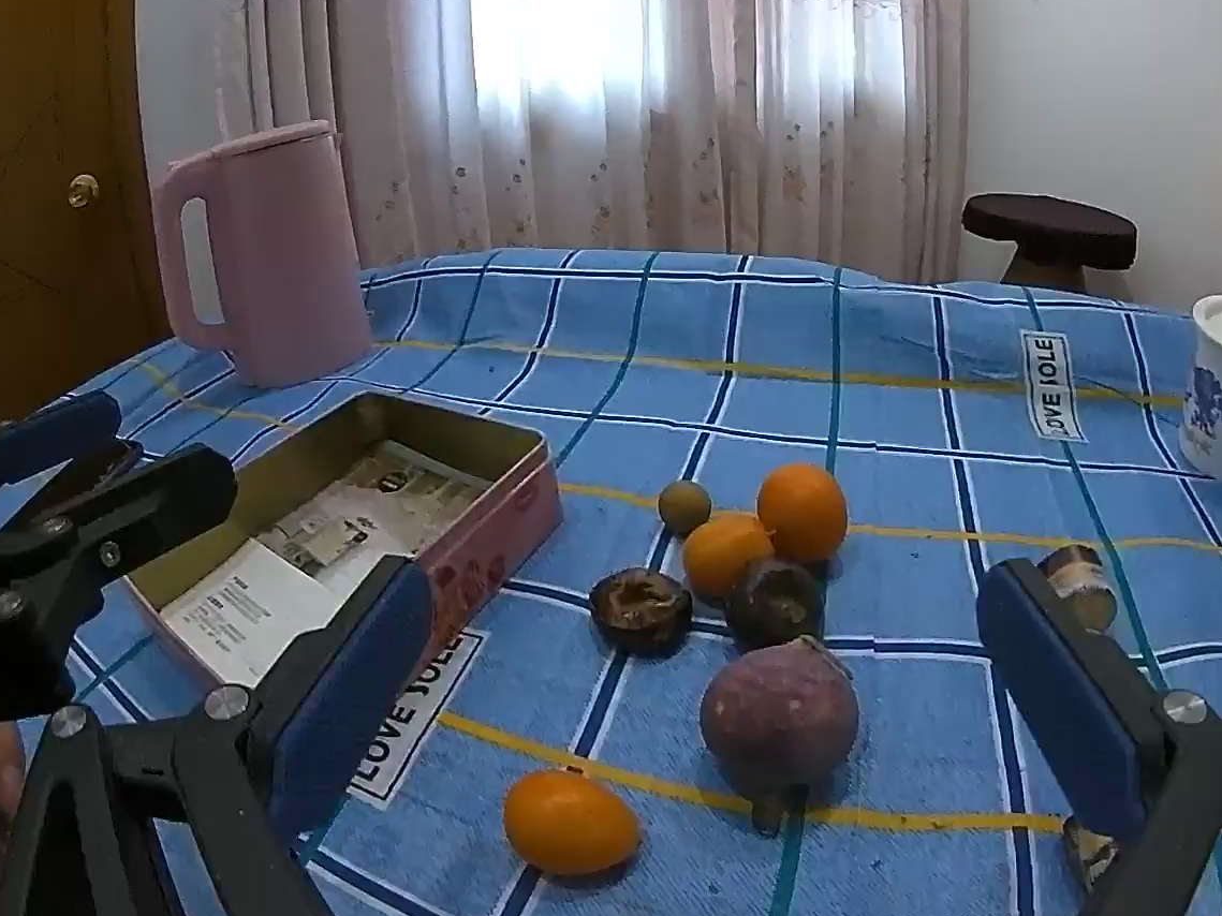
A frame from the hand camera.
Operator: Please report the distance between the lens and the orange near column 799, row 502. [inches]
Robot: about 11.2in
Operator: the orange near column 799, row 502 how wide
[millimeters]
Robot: about 38mm
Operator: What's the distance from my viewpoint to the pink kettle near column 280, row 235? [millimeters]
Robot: about 452mm
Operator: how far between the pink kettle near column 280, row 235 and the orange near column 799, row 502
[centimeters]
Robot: about 45.6cm
